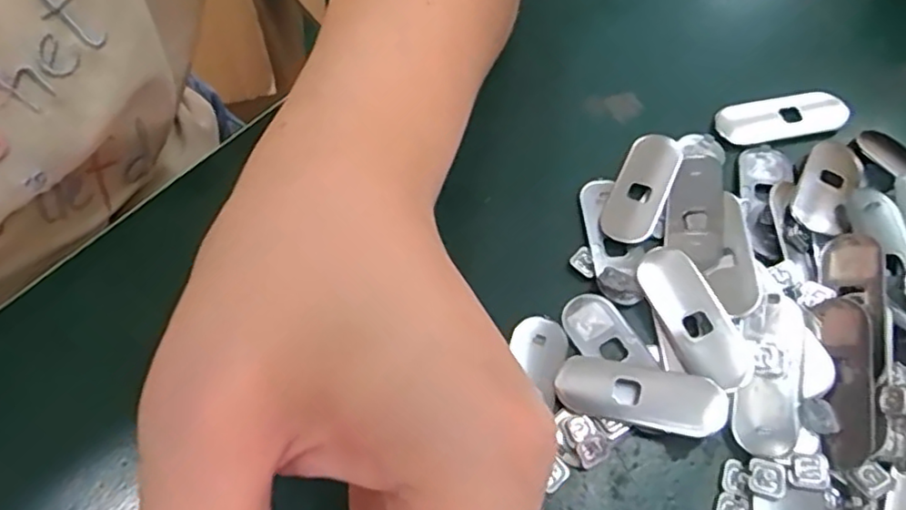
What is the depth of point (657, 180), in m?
0.23
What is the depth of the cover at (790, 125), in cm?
24.2
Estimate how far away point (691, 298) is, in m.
0.20
